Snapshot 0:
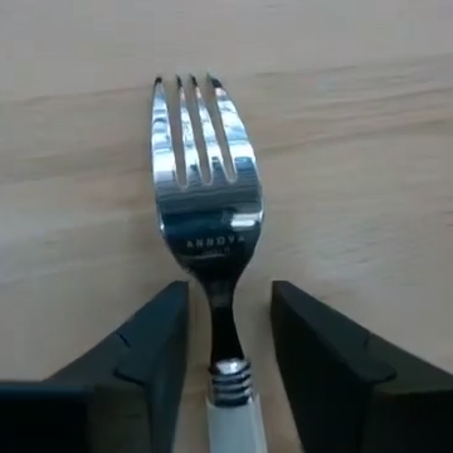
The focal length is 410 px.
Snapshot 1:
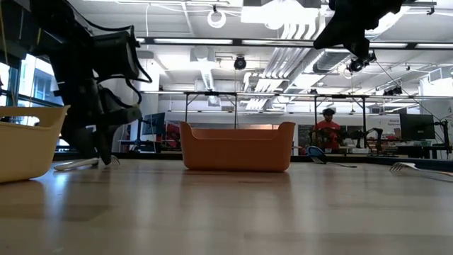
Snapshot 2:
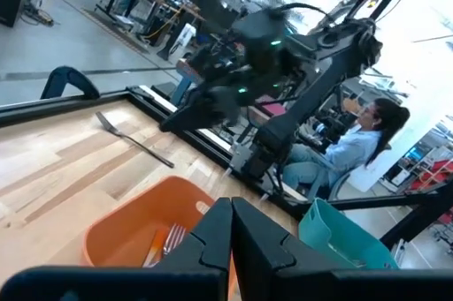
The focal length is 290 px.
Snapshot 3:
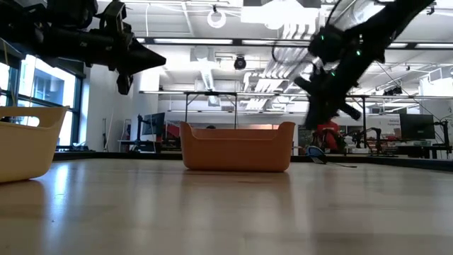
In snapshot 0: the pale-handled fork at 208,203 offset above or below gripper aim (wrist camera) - 32 millimeters up
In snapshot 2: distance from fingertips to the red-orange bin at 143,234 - 285 millimeters
